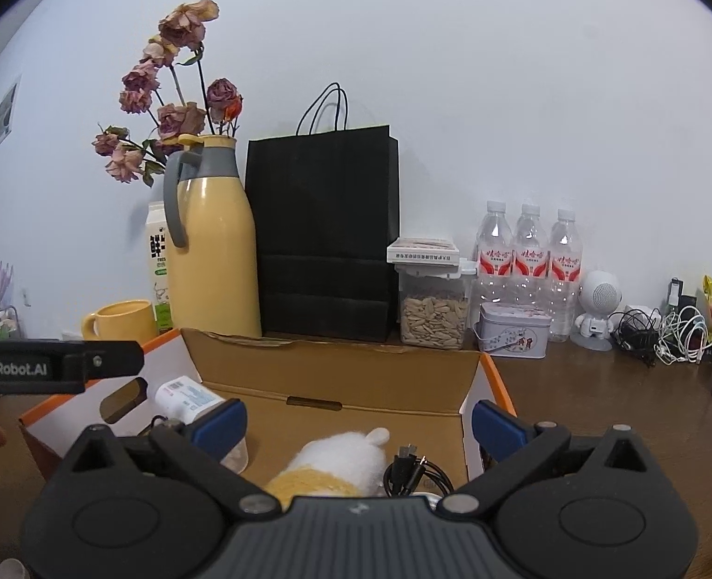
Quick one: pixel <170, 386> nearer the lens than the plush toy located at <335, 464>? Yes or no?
no
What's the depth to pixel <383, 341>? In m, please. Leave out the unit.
0.521
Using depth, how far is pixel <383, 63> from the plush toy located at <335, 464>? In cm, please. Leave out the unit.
64.3
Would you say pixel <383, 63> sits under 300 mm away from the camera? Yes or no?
no
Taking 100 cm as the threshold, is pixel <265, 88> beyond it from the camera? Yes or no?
no
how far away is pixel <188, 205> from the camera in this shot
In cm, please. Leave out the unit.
41.2
